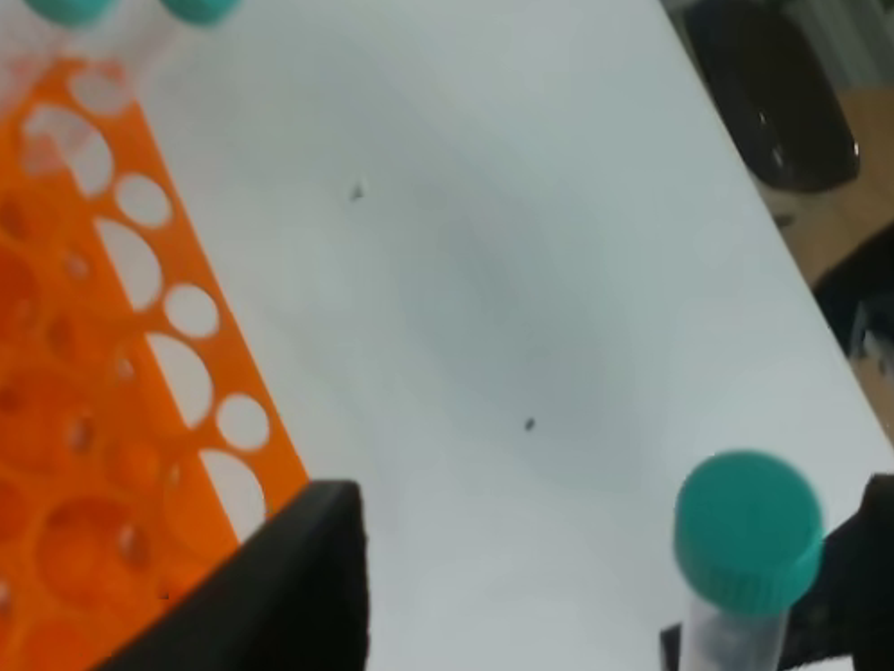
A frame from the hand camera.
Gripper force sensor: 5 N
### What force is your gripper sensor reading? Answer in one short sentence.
My gripper force sensor reads 5 N.

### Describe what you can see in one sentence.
A pale tabletop holds an orange rack full of holes on the left, with a green-capped tube at the lower right, more green caps at the top left, and dark gripper fingers at the bottom.

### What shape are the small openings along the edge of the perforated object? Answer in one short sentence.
The small openings are round.

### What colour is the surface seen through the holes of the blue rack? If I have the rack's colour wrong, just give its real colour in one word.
Orange

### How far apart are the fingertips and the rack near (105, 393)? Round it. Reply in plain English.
It measures 23 cm.

